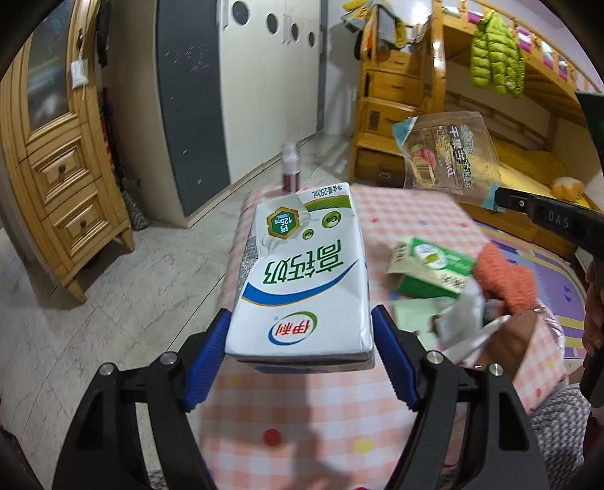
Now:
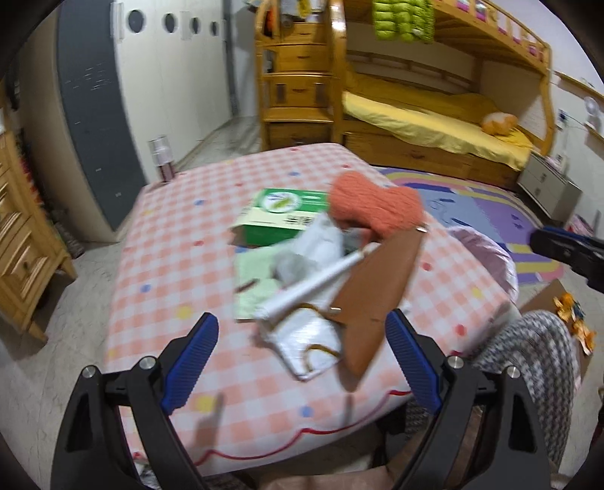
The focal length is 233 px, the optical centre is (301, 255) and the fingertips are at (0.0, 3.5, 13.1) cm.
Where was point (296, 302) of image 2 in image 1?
[458, 360]
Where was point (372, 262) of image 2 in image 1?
[505, 332]
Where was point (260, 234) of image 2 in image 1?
[416, 286]
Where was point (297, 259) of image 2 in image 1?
[456, 320]
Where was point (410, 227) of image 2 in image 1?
[529, 306]
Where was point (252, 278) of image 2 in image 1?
[414, 329]
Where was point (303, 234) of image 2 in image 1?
[461, 298]
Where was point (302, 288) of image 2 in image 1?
[465, 348]
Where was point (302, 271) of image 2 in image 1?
[462, 332]
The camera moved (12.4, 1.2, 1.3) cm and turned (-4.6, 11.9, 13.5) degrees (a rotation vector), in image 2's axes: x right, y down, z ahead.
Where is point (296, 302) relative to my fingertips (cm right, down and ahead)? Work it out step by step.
Same point in image 1: (458, 360)
Lens distortion: too large to triangulate
Depth ≈ 17.6 cm
Right of the camera ≈ -0.4 cm
Down from the camera ≈ 3.7 cm
From the fingertips = (right, down, depth) - fingertips = (-0.4, 3.7, 17.6) - (0.0, 3.5, 13.1) = (-0.4, 0.2, 4.5) cm
Between the fingers? no
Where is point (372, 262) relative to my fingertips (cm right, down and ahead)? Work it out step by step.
Same point in image 1: (505, 332)
Lens distortion: too large to triangulate
Depth ≈ 18.5 cm
Right of the camera ≈ 5.9 cm
Down from the camera ≈ 0.6 cm
From the fingertips = (right, down, depth) - fingertips = (5.9, 0.6, 18.5) - (0.0, 3.5, 13.1) = (5.9, -2.9, 5.4) cm
Between the fingers? no
